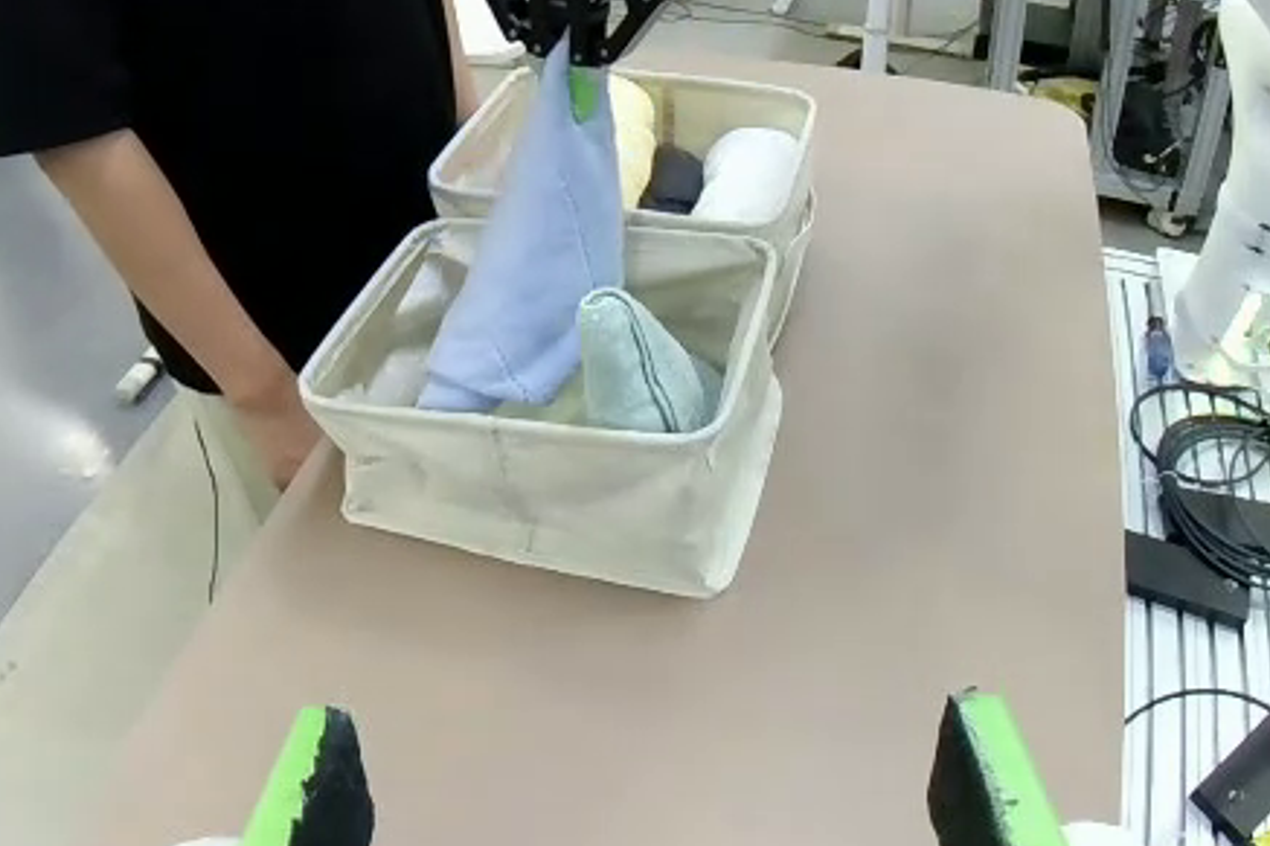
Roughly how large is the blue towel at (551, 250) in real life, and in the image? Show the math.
Real size ≈ 20.5 cm
Opposite edges: (487, 412), (609, 107)
Size in pixels = sqrt((609 - 487)^2 + (412 - 107)^2) = 328 px
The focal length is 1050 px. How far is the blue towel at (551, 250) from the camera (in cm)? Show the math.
Distance from the camera = focal length * real size / size in pixels = 1050 * 20.5 / 328 = 65.6 cm
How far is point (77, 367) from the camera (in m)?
2.308
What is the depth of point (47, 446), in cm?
212.0
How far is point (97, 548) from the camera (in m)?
1.884
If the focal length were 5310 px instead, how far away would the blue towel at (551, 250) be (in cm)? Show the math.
Distance from the camera = focal length * real size / size in pixels = 5310 * 20.5 / 328 = 331.9 cm
